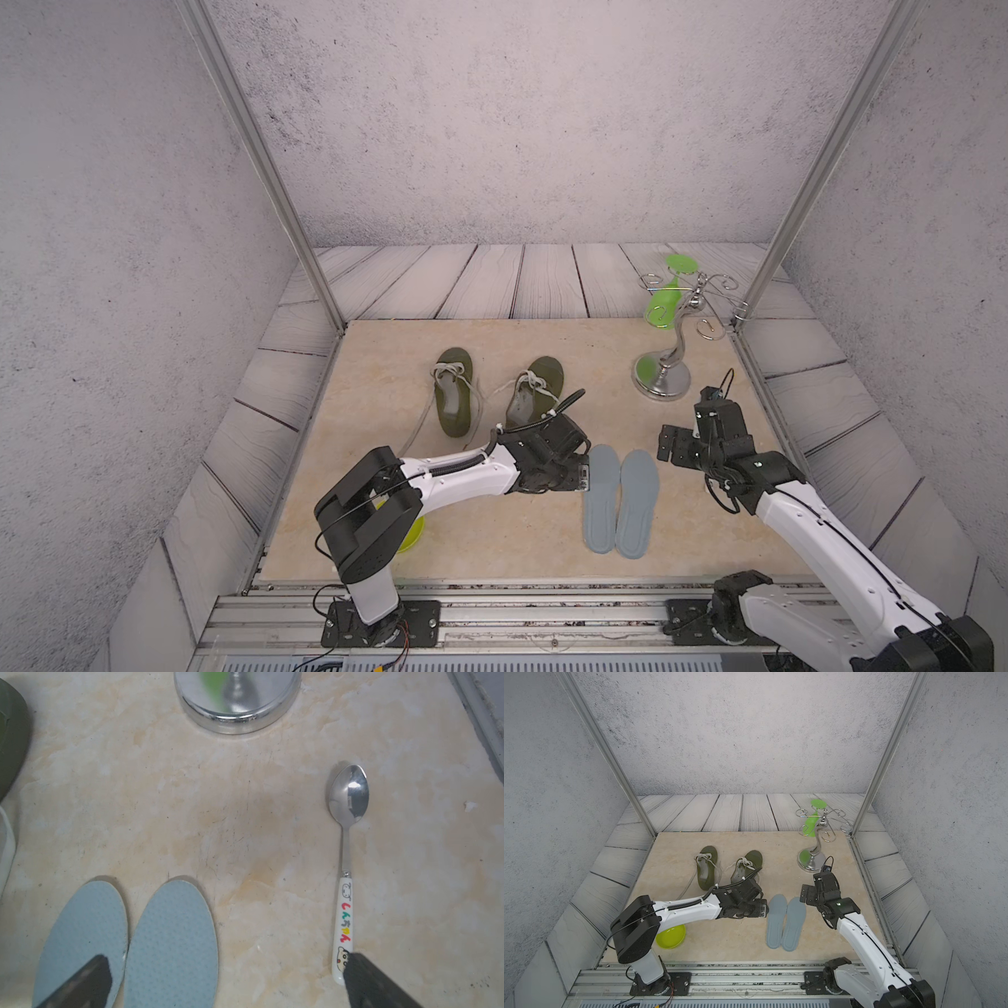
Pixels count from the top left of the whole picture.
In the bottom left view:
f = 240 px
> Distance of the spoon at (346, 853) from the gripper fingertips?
17.1 cm from the fingertips.
